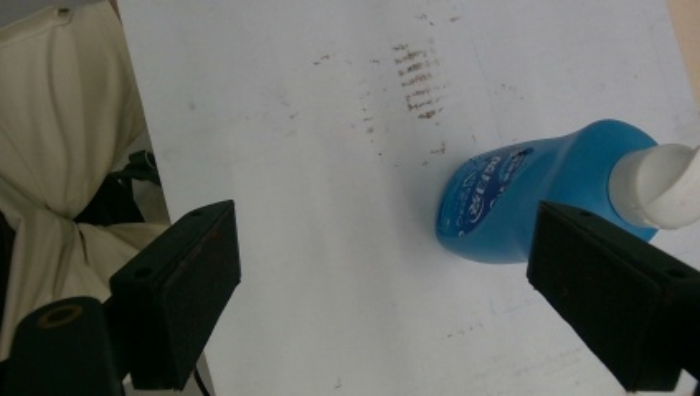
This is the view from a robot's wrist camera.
point x=539, y=314 depth (from camera)	32.1cm
farther from lens, point x=644, y=348 or point x=428, y=367	point x=428, y=367
dist point x=428, y=367 to point x=539, y=314	11.1cm
distance from camera to point x=682, y=284	6.1cm
distance point x=431, y=177 to point x=227, y=80	19.7cm
point x=431, y=177 z distance from camera	31.9cm
point x=694, y=141 distance from viewpoint	34.6cm
